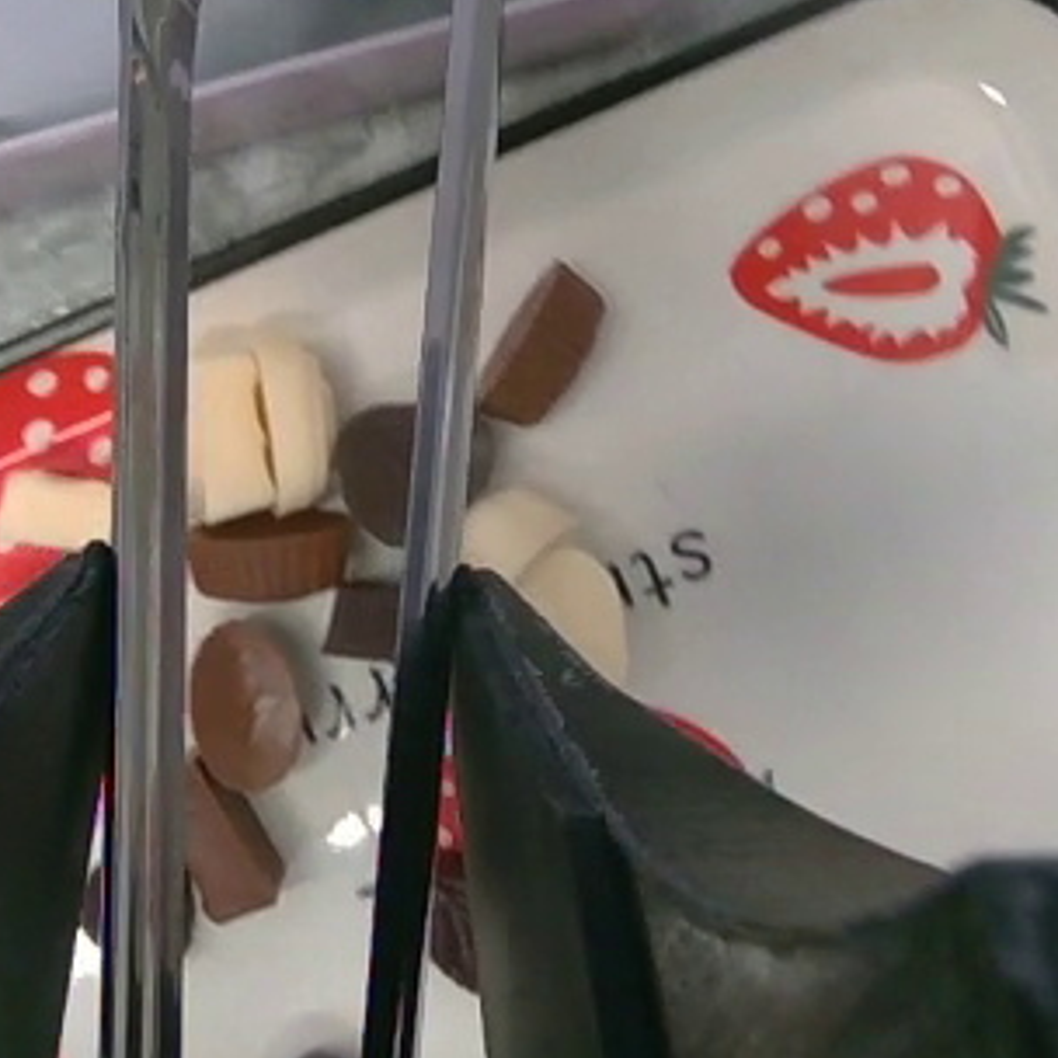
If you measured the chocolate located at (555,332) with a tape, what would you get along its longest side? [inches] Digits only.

1.3

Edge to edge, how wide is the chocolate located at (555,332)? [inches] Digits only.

0.7

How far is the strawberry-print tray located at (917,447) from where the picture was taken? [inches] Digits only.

12.1

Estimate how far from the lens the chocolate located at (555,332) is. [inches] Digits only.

11.4

